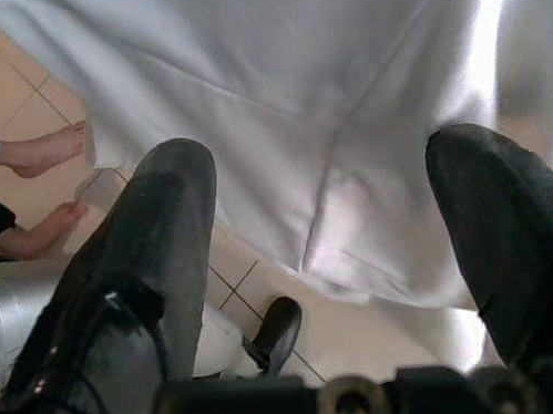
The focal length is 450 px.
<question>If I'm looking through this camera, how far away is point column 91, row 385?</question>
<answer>I'd say 9.0 cm.</answer>
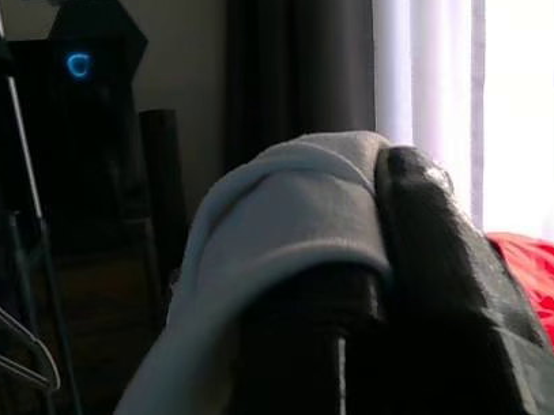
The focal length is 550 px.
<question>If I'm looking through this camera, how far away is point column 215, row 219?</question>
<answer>I'd say 8.5 cm.</answer>
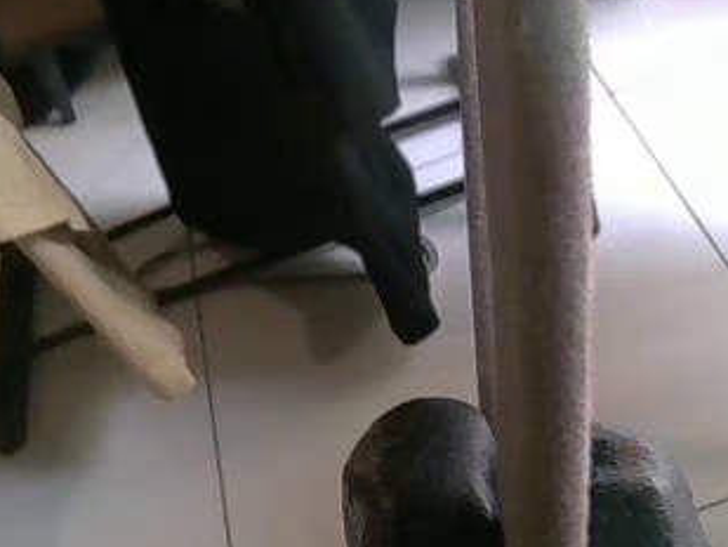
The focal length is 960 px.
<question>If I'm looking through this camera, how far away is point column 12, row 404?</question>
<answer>I'd say 104.3 cm.</answer>
